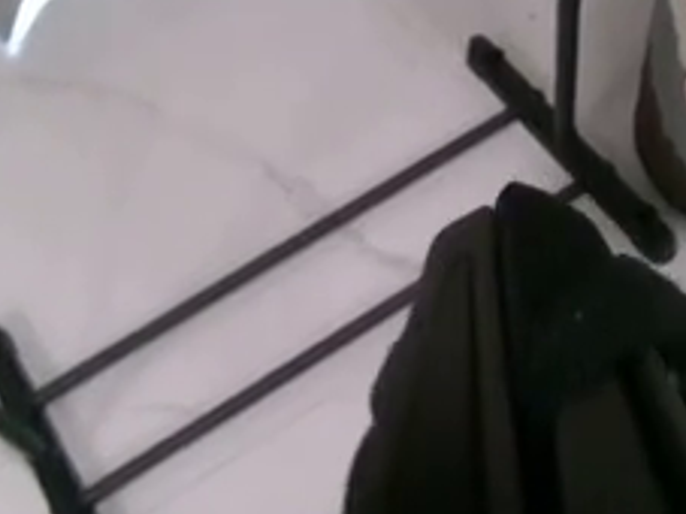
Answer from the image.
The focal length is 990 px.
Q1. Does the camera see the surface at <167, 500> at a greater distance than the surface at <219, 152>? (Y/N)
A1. N

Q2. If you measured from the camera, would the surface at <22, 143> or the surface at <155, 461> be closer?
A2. That would be the surface at <155, 461>.

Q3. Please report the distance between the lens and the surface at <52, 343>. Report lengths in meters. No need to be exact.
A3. Around 1.2 metres.

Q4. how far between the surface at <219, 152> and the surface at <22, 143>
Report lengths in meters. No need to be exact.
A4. Approximately 0.3 metres.

